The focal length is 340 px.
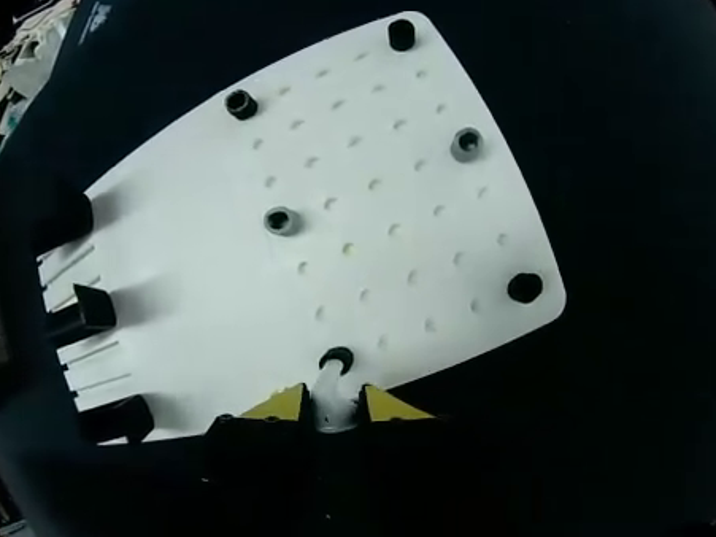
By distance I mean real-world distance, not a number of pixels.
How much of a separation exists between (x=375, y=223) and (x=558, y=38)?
0.149 metres

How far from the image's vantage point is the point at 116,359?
0.504 ft

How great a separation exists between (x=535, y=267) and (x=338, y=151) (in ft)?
0.314

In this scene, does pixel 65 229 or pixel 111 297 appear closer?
pixel 65 229

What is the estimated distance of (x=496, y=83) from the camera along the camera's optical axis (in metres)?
0.133

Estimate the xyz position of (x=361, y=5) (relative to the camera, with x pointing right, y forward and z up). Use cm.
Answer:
(0.4, 14.1, 14.2)

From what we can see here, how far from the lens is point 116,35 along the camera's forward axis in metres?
0.166

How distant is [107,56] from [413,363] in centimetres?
30.0

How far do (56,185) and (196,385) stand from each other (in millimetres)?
127

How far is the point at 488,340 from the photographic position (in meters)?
0.129

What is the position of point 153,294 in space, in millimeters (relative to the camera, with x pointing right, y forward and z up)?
(-104, 148, -14)

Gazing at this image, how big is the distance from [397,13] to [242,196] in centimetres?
12.6

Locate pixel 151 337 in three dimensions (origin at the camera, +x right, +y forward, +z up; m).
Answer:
(-0.107, 0.149, -0.037)

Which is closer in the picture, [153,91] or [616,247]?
[616,247]

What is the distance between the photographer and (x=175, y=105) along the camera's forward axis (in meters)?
0.155

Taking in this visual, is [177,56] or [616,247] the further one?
[177,56]

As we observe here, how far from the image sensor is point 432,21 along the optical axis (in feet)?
0.445

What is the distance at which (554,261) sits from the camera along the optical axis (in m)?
0.125

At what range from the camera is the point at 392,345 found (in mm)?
134

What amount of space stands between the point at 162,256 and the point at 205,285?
0.030m

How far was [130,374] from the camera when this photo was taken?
15.2cm
